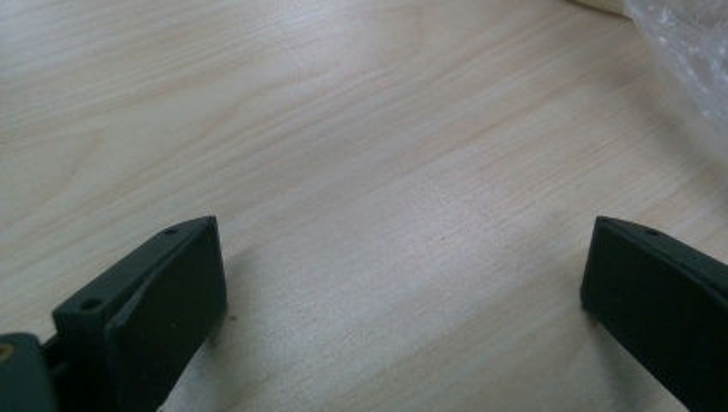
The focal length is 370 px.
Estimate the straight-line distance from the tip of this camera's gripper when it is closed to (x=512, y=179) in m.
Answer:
0.039

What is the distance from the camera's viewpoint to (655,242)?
6.9 cm

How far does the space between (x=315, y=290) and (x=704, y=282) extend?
7.9cm

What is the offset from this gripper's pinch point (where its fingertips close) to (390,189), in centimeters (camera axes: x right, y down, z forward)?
(-0.2, -1.1, 0.1)

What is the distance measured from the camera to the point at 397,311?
9.7 centimetres

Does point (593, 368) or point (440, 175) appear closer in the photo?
point (593, 368)

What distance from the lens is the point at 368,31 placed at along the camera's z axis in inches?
5.73

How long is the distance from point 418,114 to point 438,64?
26 millimetres

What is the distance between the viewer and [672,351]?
0.211 feet

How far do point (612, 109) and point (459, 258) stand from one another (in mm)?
82

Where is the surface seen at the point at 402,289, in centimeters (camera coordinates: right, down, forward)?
(1.1, 2.2, 9.9)

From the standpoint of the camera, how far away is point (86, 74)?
133 mm

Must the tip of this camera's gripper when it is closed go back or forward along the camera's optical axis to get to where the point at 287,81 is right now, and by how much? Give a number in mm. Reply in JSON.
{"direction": "forward", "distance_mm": 20}

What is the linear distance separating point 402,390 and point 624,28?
0.164 meters

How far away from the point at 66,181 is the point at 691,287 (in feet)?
0.508

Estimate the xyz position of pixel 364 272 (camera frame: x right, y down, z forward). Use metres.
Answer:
(0.001, 0.018, 0.102)

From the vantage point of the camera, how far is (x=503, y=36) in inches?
5.74

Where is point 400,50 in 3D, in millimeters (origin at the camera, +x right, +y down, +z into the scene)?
(15, -59, 141)

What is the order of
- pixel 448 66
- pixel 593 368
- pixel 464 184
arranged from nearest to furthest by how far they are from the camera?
pixel 593 368 → pixel 464 184 → pixel 448 66

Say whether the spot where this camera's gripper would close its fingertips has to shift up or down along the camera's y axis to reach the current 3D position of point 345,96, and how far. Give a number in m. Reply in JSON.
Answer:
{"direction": "up", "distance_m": 0.045}

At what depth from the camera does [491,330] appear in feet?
0.312

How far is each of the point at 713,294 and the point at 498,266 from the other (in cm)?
4.9

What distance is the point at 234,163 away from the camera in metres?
0.117

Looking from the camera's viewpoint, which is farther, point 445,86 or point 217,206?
point 445,86

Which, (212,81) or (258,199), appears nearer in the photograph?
(258,199)

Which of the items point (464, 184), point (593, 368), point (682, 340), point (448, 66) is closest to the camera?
point (682, 340)

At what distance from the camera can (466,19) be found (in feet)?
0.492
